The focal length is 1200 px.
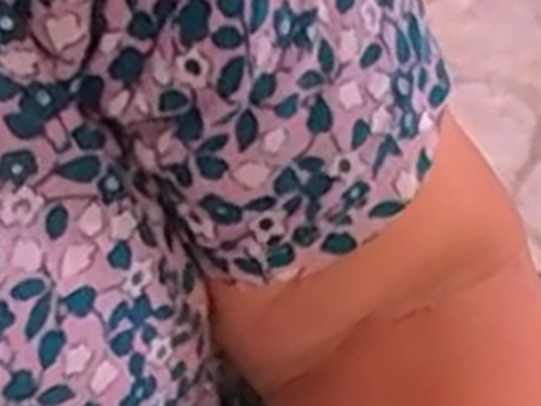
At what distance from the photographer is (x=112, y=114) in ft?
0.856

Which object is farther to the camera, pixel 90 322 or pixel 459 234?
pixel 459 234

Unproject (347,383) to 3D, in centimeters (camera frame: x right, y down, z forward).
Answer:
(2.1, 4.9, 32.5)

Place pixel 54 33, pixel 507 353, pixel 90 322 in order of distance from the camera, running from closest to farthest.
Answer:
pixel 54 33
pixel 90 322
pixel 507 353

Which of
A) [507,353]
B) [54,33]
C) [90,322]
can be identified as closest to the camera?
[54,33]

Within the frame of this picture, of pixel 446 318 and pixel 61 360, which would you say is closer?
pixel 61 360

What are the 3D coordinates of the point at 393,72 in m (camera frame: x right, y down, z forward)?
(0.029, -0.031, 0.285)

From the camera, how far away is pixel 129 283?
0.904 feet

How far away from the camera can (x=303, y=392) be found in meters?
0.338

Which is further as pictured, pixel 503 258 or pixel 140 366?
pixel 503 258

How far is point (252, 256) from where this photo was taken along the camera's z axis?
29.2 centimetres

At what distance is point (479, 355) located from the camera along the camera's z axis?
1.037 ft

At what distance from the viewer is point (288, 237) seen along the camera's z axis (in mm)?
289

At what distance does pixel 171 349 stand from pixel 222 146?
5.8 cm

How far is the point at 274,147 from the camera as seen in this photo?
10.69 inches

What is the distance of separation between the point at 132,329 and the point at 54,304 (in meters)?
0.024

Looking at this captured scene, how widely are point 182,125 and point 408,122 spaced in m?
0.059

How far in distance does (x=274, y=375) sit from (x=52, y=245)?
111 millimetres

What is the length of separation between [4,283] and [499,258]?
136mm

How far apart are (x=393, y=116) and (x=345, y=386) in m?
0.081

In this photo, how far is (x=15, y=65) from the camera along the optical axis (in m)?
0.241

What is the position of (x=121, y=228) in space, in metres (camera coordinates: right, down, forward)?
(-0.033, 0.006, 0.269)

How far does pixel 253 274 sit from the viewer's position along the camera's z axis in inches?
11.77
